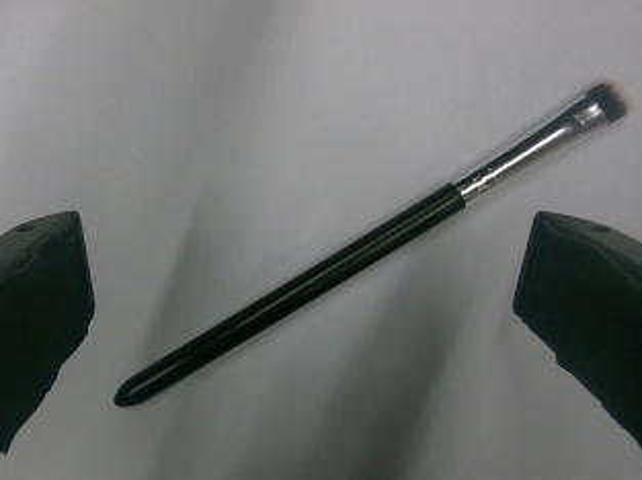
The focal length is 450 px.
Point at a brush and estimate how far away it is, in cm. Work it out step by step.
Position in the image: (349, 267)
Edge pixels: (116, 395), (616, 96)
Size in pixels = √((616 − 116)² + (395 − 96)²) = 583 px
Actual size ≈ 15.4 cm
Depth = focal length × actual size / size in pixels = 450 × 15.4 / 583 = 11.9 cm
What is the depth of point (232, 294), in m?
0.12
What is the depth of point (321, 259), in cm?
11.9
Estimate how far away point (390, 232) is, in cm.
11.5
